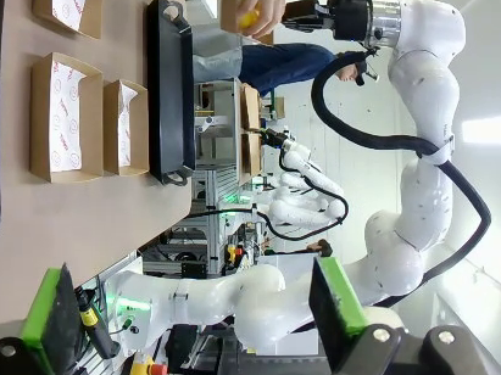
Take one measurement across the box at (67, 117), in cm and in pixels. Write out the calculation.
Actual size ~ 15.7 cm
Edge pixels: (67, 56), (67, 182)
Apparent size = 182 - 56 = 126 px
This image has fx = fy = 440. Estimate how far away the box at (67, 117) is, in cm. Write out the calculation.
Distance = focal length * actual size / apparent size = 440 * 15.7 / 126 = 54.8 cm
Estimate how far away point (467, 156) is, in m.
3.209
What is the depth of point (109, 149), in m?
0.640
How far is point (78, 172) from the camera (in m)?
0.567
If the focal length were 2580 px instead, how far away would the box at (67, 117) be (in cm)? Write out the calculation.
Distance = focal length * actual size / apparent size = 2580 * 15.7 / 126 = 321.5 cm
